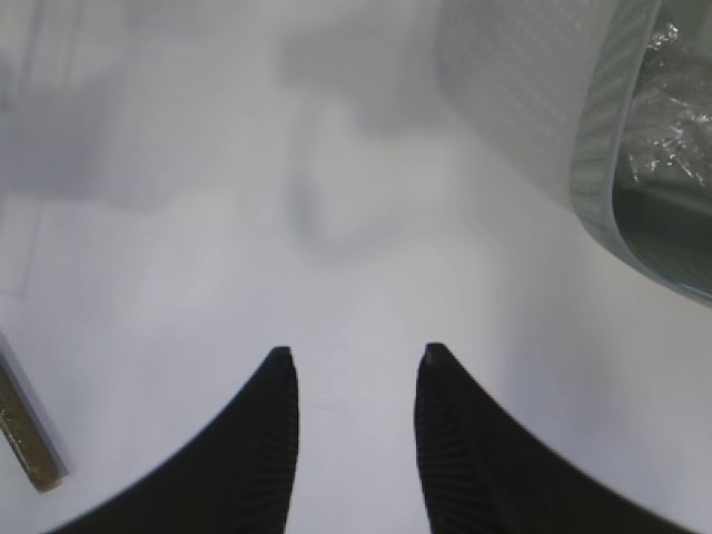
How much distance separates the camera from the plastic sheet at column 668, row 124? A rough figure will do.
about 24 centimetres
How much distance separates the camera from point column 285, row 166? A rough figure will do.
about 29 centimetres
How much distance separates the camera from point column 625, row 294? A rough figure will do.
about 28 centimetres
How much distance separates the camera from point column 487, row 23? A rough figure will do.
about 28 centimetres
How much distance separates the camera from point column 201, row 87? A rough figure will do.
about 29 centimetres
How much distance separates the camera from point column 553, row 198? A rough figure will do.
about 28 centimetres
